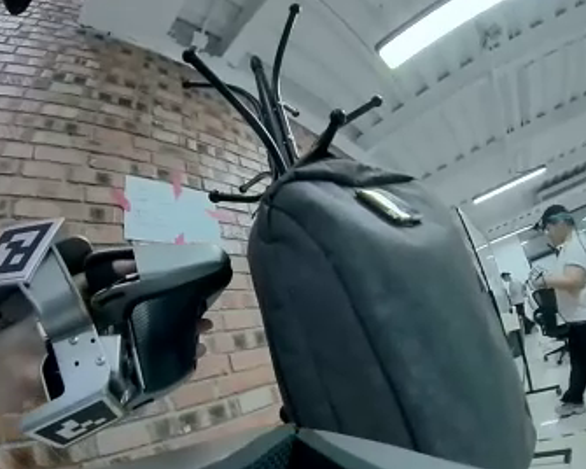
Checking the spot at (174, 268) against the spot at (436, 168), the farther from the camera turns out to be the spot at (436, 168).
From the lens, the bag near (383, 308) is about 16.5 cm away.
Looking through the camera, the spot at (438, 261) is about 20.3 cm away.
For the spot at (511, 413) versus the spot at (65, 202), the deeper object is the spot at (65, 202).
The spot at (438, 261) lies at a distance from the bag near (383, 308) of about 7.6 cm.
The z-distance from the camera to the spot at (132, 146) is 78.6 cm.
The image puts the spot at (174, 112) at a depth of 98.4 cm.
